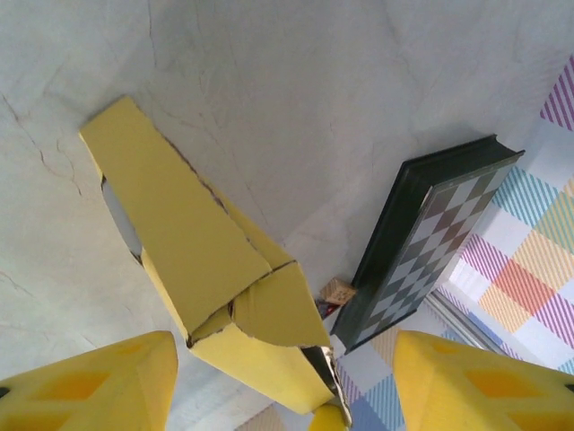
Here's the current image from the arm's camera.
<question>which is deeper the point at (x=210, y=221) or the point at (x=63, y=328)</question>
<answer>The point at (x=63, y=328).</answer>
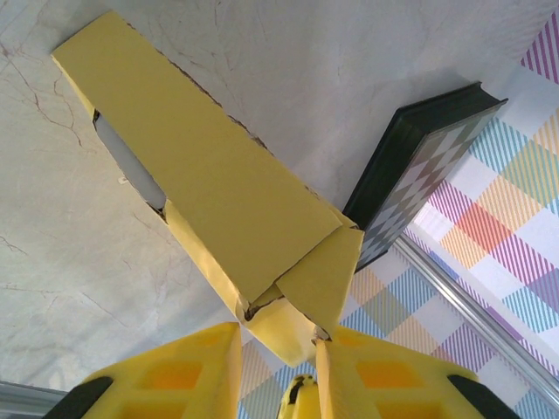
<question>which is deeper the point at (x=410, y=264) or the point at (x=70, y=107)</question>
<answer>The point at (x=410, y=264).</answer>
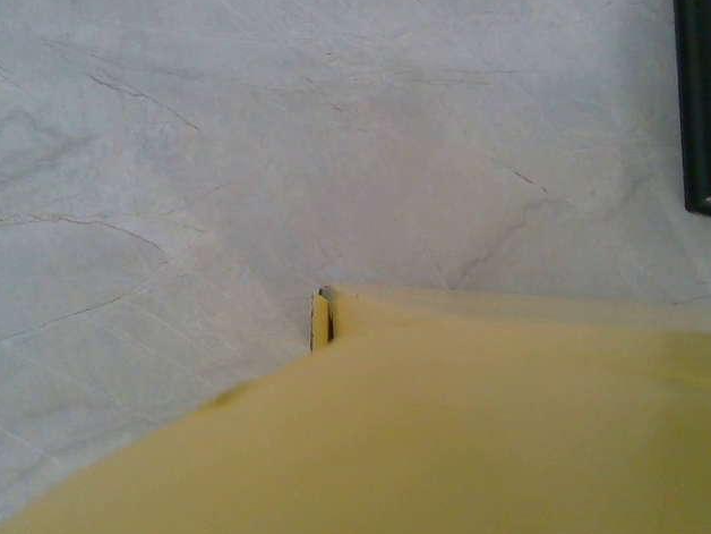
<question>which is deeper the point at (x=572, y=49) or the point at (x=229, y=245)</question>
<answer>The point at (x=572, y=49).</answer>
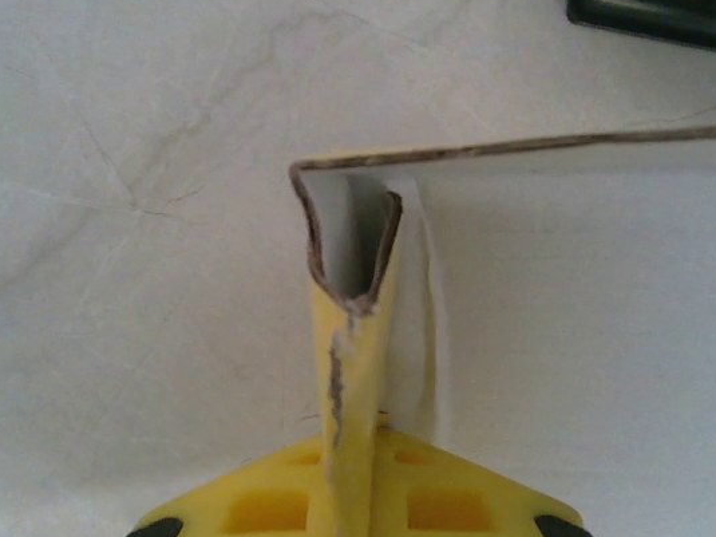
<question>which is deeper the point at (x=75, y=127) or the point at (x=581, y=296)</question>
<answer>The point at (x=581, y=296).</answer>
